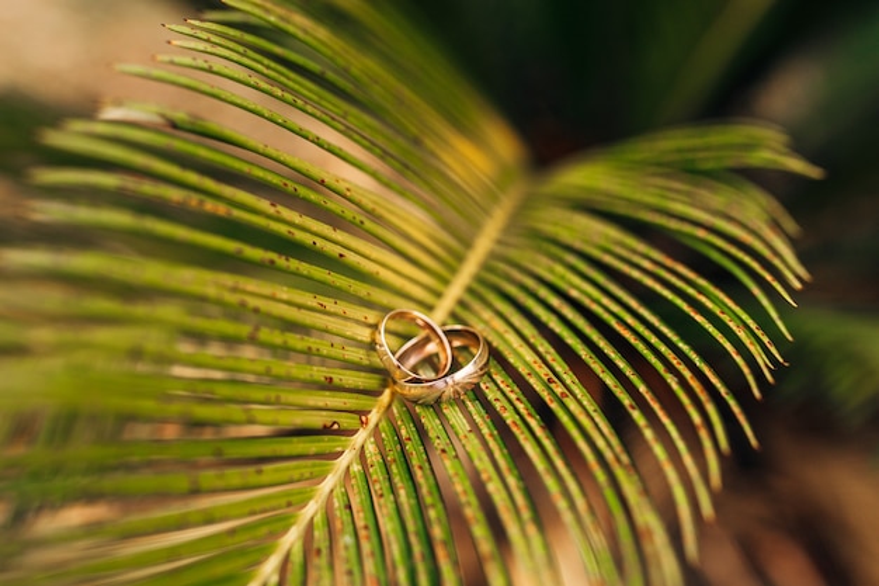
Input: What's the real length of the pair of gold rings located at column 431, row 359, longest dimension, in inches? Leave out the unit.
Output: 1.0
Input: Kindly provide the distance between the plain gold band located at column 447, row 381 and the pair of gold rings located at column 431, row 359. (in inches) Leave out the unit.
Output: 0.9
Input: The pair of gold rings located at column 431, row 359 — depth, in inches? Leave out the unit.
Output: 8.3
